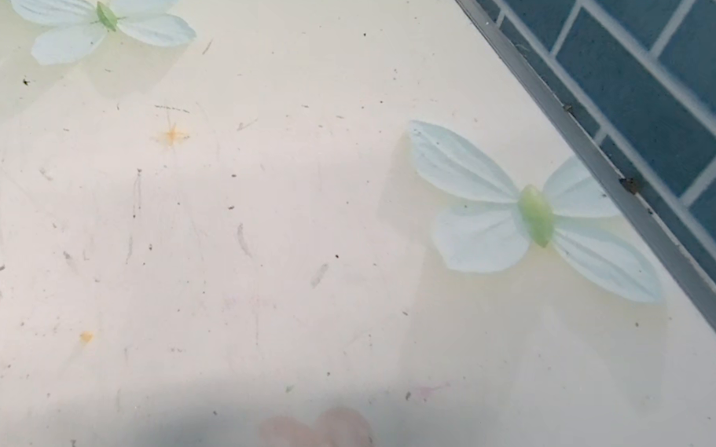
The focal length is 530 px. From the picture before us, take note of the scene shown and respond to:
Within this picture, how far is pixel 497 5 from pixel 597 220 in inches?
9.44

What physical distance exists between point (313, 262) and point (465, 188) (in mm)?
82

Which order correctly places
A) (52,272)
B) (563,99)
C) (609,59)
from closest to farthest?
(52,272), (609,59), (563,99)

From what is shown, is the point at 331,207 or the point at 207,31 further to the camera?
the point at 207,31

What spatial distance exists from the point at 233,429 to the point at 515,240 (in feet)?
0.452

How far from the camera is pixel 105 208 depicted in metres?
0.203

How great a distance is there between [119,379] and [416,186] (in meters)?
0.148

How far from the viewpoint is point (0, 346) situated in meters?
0.157

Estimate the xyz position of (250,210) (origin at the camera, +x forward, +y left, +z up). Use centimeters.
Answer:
(22.0, 4.6, 0.5)

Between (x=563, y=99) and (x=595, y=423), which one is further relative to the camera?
(x=563, y=99)

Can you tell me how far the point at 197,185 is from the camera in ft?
0.729

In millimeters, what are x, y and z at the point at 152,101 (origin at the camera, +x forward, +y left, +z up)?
(249, 102, 57)

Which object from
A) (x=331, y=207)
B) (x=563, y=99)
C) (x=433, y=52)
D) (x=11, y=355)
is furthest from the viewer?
(x=563, y=99)

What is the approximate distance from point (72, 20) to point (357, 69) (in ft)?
0.536

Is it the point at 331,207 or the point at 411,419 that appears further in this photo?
the point at 331,207

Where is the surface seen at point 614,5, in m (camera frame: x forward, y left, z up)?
(0.352, -0.136, 0.115)

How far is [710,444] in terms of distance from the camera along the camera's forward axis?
0.203 m

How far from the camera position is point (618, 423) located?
200 mm

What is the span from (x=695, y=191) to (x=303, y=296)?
22.3 cm

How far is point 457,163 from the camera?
0.264 meters

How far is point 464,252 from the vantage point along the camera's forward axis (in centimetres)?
23.1

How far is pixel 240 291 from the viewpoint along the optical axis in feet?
0.638

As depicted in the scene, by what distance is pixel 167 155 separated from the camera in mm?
229
